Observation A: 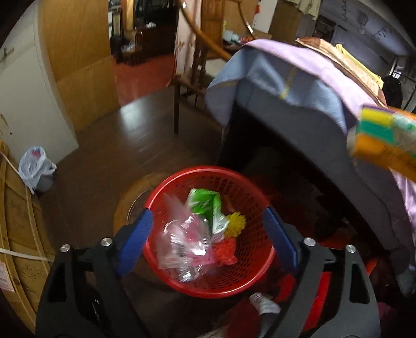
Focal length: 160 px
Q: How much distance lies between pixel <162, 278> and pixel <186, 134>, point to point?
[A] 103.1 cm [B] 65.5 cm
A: A
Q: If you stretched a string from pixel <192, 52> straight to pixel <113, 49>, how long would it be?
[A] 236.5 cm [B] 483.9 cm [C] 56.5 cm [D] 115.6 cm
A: A
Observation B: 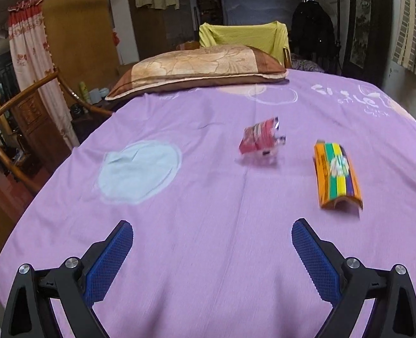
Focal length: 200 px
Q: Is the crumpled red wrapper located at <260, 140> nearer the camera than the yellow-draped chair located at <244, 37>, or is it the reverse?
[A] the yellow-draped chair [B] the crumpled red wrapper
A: B
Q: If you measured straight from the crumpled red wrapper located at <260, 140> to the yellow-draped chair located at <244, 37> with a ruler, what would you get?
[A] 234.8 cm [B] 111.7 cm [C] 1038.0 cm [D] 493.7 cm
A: B
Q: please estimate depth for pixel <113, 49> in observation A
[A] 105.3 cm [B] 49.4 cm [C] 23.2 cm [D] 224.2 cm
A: D
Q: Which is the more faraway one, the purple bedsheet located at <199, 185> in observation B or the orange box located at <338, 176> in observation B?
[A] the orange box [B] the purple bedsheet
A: B
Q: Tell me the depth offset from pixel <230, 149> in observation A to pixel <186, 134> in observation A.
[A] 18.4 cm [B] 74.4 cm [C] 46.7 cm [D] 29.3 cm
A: B
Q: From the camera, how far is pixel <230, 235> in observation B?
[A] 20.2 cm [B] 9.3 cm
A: A
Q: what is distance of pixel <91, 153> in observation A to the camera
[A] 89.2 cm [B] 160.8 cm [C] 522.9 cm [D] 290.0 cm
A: A
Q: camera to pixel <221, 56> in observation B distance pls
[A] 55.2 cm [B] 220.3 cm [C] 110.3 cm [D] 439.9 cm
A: A
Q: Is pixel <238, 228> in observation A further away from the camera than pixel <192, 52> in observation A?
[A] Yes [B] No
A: B
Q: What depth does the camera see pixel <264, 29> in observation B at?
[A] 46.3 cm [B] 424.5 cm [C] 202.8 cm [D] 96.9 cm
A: D
